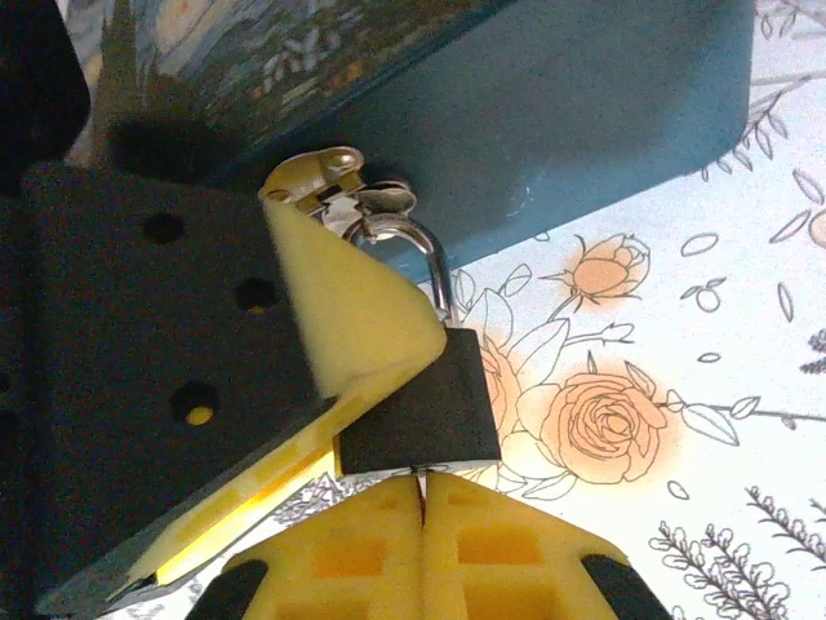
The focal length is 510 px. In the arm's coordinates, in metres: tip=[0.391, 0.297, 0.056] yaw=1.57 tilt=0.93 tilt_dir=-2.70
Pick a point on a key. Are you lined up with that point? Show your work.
Key: at (422, 478)
Going straight down, the gripper lands at: (423, 501)
Offset right in the picture ≈ 0.003 m
Offset up in the picture ≈ 0.004 m
Picture right, in the arm's axes = (cos(yaw), sin(yaw)) = (cos(1.57), sin(1.57)) = (0.001, 1.000)
Picture up, in the arm's axes = (-sin(yaw), cos(yaw)) = (-1.000, 0.001)
Move = offset right × picture right + offset up × picture up = 0.003 × (0.001, 1.000) + 0.004 × (-1.000, 0.001) = (-0.004, 0.003) m
Target = tip + move = (0.391, 0.297) + (-0.004, 0.003) = (0.387, 0.300) m
Distance to move = √((-0.004)² + 0.003²) = 0.005 m
Lined up (within 0.02 m)? 0.005 < 0.02, so yes
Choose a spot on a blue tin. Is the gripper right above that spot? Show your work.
Blue tin: at (607, 116)
Going straight down, the gripper lands at: (423, 501)
Offset right in the picture ≈ 0.043 m
Offset up in the picture ≈ 0.073 m
Picture right, in the arm's axes = (cos(yaw), sin(yaw)) = (cos(1.57), sin(1.57)) = (0.001, 1.000)
Picture up, in the arm's axes = (-sin(yaw), cos(yaw)) = (-1.000, 0.001)
Move = offset right × picture right + offset up × picture up = 0.043 × (0.001, 1.000) + 0.073 × (-1.000, 0.001) = (-0.073, 0.043) m
Target = tip + move = (0.391, 0.297) + (-0.073, 0.043) = (0.318, 0.340) m
Distance to move = √((-0.073)² + 0.043²) = 0.085 m
Lined up (within 0.02 m)? 0.085 ≥ 0.02, so no
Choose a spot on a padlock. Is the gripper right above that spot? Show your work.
Padlock: at (426, 413)
Going straight down, the gripper lands at: (423, 501)
Offset right in the picture ≈ 0.003 m
Offset up in the picture ≈ 0.016 m
Picture right, in the arm's axes = (cos(yaw), sin(yaw)) = (cos(1.57), sin(1.57)) = (0.001, 1.000)
Picture up, in the arm's axes = (-sin(yaw), cos(yaw)) = (-1.000, 0.001)
Move = offset right × picture right + offset up × picture up = 0.003 × (0.001, 1.000) + 0.016 × (-1.000, 0.001) = (-0.016, 0.003) m
Target = tip + move = (0.391, 0.297) + (-0.016, 0.003) = (0.375, 0.300) m
Distance to move = √((-0.016)² + 0.003²) = 0.016 m
Lined up (within 0.02 m)? 0.016 < 0.02, so yes
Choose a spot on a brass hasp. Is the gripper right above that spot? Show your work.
Brass hasp: at (316, 168)
Going straight down, the gripper lands at: (423, 501)
Offset right in the picture ≈ -0.006 m
Offset up in the picture ≈ 0.060 m
Picture right, in the arm's axes = (cos(yaw), sin(yaw)) = (cos(1.57), sin(1.57)) = (0.001, 1.000)
Picture up, in the arm's axes = (-sin(yaw), cos(yaw)) = (-1.000, 0.001)
Move = offset right × picture right + offset up × picture up = -0.006 × (0.001, 1.000) + 0.060 × (-1.000, 0.001) = (-0.060, -0.006) m
Target = tip + move = (0.391, 0.297) + (-0.060, -0.006) = (0.331, 0.291) m
Distance to move = √((-0.060)² + (-0.006)²) = 0.060 m
Lined up (within 0.02 m)? 0.060 ≥ 0.02, so no
